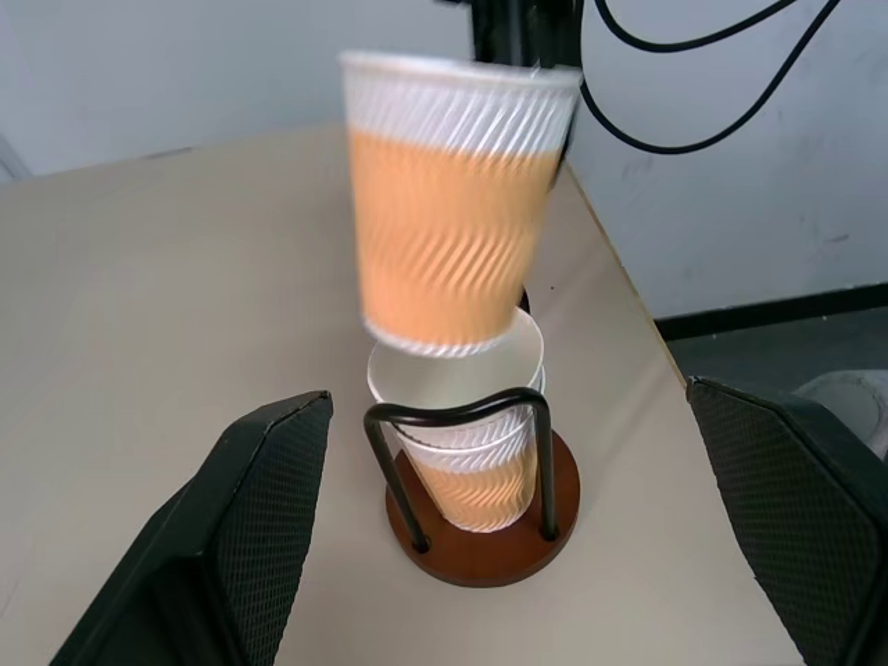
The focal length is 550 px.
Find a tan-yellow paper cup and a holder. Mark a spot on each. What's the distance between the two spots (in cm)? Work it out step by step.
Tan-yellow paper cup: pixel (458, 142), depth ~ 15.0 cm
Holder: pixel (507, 555), depth ~ 26.3 cm
Offset in the image plane ~ 16.2 cm
Depth offset = 26.3 - 15.0 = 11.3 cm
Distance = sqrt(offset in the image plane**2 + depth offset**2) = sqrt(16.2**2 + 11.3**2) = 19.8 cm
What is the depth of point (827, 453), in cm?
6.7
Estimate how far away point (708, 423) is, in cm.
9.7
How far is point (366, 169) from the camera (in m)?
0.166
